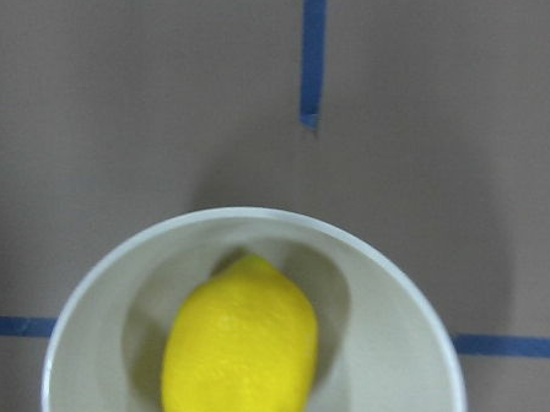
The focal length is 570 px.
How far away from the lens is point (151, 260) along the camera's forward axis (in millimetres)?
218

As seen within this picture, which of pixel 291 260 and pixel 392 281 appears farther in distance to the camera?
pixel 291 260

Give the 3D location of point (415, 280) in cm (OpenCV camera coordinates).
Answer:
(6.2, 3.3, 24.8)

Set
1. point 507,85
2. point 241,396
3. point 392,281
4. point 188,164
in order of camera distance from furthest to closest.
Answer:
point 188,164 > point 507,85 > point 241,396 > point 392,281

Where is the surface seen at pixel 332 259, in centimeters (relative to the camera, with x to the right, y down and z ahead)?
(2.5, 2.4, 25.1)

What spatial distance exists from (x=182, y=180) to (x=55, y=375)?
96mm

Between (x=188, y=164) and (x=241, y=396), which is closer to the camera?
(x=241, y=396)

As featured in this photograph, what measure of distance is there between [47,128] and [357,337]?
17.0 cm

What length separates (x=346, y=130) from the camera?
9.61 inches

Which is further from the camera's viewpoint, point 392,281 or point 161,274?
point 161,274

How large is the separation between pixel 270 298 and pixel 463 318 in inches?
3.58

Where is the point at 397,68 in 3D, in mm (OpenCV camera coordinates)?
(51, -58, 238)

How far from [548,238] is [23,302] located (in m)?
0.243

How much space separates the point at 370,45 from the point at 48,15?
0.142 m

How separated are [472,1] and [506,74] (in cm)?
3.3

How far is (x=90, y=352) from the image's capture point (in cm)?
22.2

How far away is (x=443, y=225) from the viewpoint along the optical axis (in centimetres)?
24.3

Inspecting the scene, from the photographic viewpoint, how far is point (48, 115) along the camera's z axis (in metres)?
0.263

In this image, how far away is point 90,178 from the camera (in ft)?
0.865

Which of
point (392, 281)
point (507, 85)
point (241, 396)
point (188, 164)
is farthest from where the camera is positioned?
point (188, 164)

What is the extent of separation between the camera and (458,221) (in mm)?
242

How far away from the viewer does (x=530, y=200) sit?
237 millimetres

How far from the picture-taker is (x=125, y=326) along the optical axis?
9.26 inches
